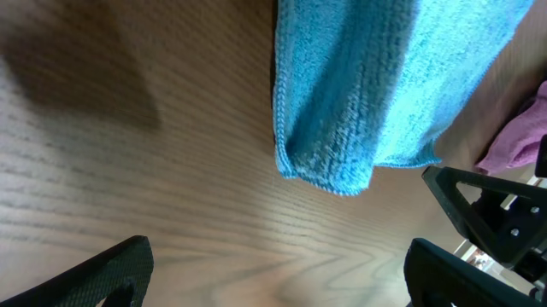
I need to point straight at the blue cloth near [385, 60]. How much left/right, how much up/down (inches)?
1.8in to the right and 2.2in up, roughly.

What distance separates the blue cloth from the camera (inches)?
Estimated at 4.6in.

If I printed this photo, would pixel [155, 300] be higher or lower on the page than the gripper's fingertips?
In the photo, pixel [155, 300] appears lower than the gripper's fingertips.

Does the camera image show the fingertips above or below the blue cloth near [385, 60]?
The fingertips appear below the blue cloth near [385, 60] in the camera image.

